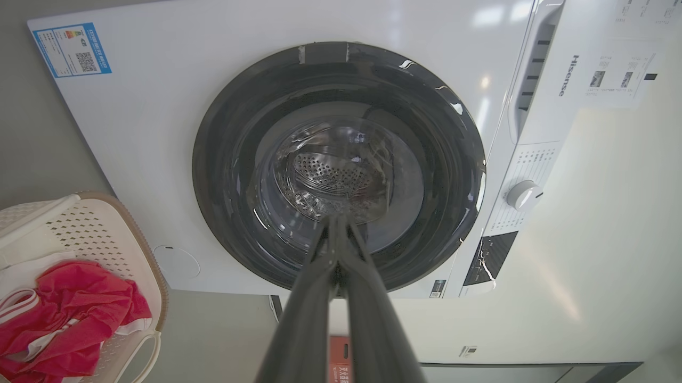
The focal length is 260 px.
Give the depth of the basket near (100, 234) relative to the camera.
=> ~16.6 inches
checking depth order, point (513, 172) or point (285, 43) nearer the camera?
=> point (285, 43)
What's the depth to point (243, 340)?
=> ~44.4 inches
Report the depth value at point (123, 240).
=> ~17.0 inches
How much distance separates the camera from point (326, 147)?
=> ~18.2 inches
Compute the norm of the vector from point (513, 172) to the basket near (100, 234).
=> ~27.5 inches
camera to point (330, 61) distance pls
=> ~12.8 inches
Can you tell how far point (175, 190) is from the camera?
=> ~19.4 inches
